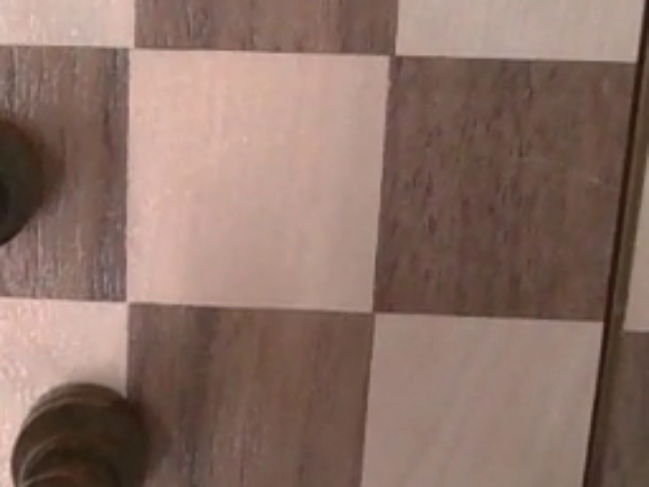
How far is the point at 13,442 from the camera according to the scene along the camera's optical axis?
5.29 inches

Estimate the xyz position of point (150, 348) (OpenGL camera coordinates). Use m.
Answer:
(-0.022, -0.013, -0.133)

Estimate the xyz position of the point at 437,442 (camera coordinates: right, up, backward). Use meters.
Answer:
(0.014, -0.025, -0.139)

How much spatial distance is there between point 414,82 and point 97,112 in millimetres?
37

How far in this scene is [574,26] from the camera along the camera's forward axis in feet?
0.42

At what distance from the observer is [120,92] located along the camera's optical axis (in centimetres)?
12.5

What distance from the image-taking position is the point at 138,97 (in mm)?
126

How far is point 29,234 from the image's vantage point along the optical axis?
0.13 m

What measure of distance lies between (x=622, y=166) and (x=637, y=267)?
1.2 cm

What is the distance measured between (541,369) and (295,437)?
0.03 metres

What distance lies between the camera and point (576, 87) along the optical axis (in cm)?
13.0

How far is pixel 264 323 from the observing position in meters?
0.13

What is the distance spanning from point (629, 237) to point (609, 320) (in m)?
0.01

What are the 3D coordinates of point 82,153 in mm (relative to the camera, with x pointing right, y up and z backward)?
(-29, 11, -127)

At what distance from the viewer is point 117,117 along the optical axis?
126mm

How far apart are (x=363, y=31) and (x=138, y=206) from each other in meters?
0.03

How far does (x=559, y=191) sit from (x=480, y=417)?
0.096 ft

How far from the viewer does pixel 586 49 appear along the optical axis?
0.13 meters
